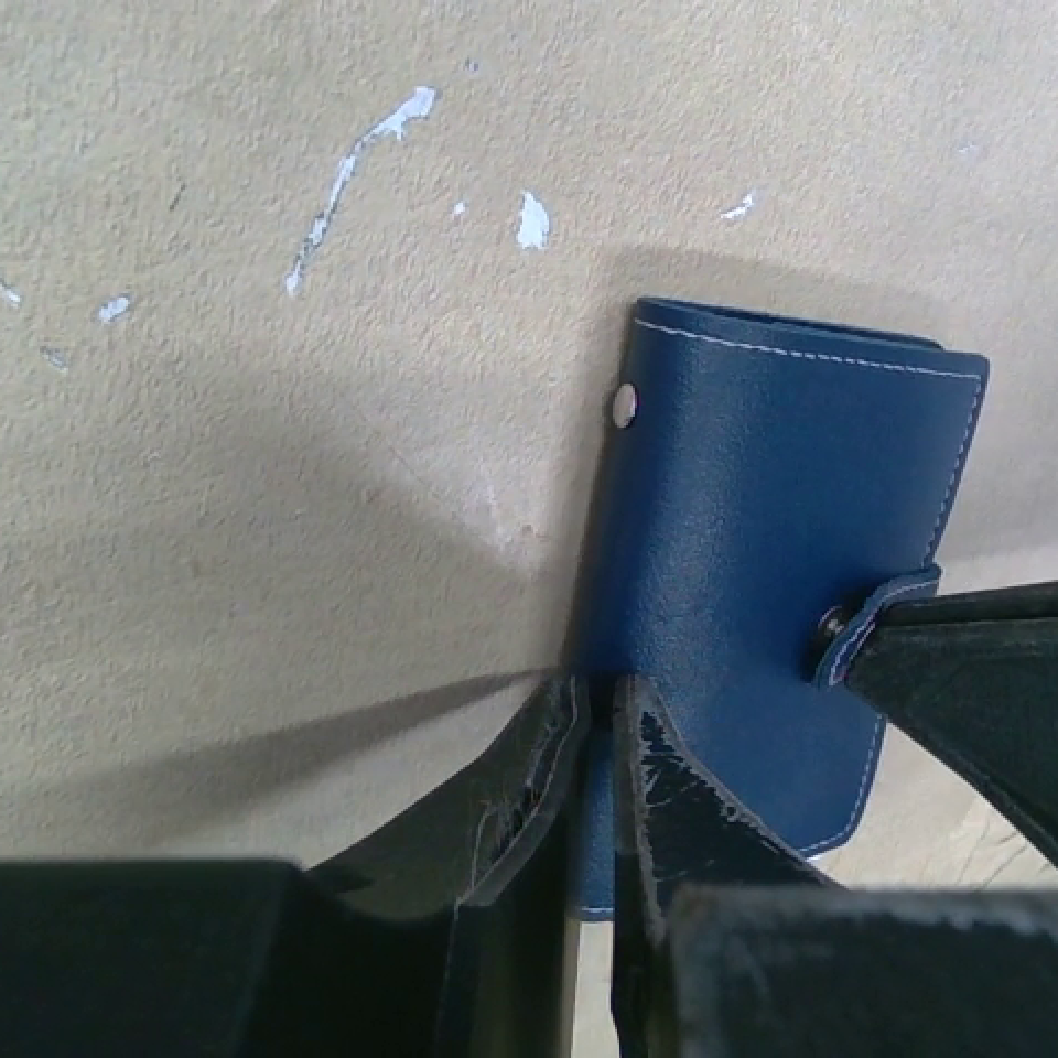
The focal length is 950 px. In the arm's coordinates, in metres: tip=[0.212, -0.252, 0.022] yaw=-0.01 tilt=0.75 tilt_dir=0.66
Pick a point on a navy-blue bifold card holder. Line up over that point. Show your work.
Navy-blue bifold card holder: at (790, 419)
Going straight down, the gripper lands at: (554, 660)
Error right in the image ≈ 0.037 m
Error up in the image ≈ 0.039 m
Image right, in the arm's axes = (cos(yaw), sin(yaw)) = (cos(-0.01), sin(-0.01)) = (1.000, -0.010)
Image up, in the arm's axes = (-sin(yaw), cos(yaw)) = (0.010, 1.000)
Move = error right × image right + error up × image up = 0.037 × (1.000, -0.010) + 0.039 × (0.010, 1.000) = (0.037, 0.039) m
Goal = tip + move = (0.212, -0.252) + (0.037, 0.039) = (0.249, -0.213) m
Length of the move = √(0.037² + 0.039²) = 0.054 m
Lined up before moving (within 0.02 m)? 0.054 ≥ 0.02, so no
